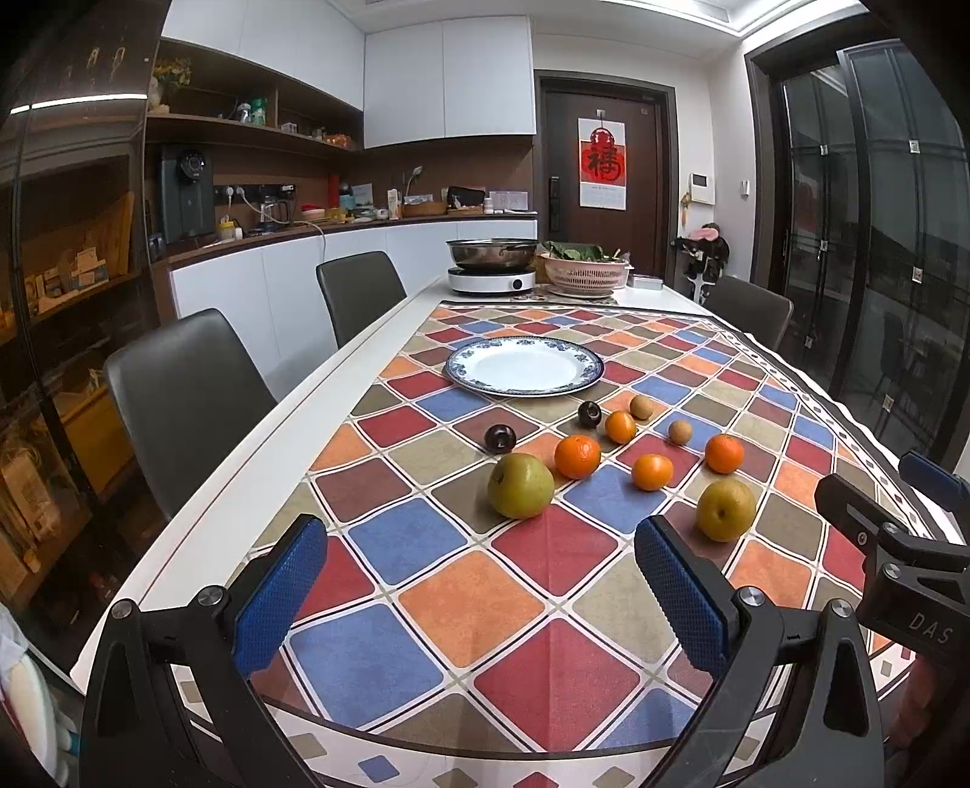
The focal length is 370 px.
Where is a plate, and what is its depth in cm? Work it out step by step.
Pixel: (507, 365)
Endpoints: (444, 366), (604, 366)
Size in the image = 604 − 444 = 160 px
Physical size ≈ 21.7 cm
Depth = focal length × physical size ÷ size in the image = 370 × 21.7 ÷ 160 = 50.2 cm
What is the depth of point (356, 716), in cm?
13.6
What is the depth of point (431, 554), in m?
0.24
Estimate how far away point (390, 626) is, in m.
0.19
